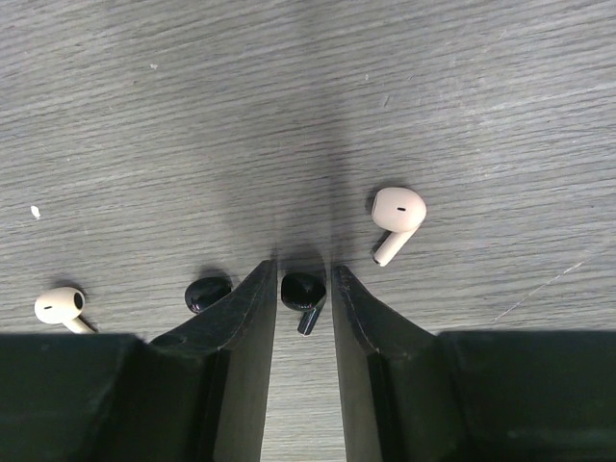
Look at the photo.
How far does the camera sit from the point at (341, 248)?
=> Somewhere near 14.6 cm.
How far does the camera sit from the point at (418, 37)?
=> Somewhere near 11.2 cm.
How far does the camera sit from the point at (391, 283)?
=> Somewhere near 15.0 cm.
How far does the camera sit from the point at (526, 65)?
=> Somewhere near 11.3 cm.
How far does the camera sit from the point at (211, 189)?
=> Somewhere near 14.0 cm.
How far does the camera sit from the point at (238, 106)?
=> Somewhere near 12.6 cm.
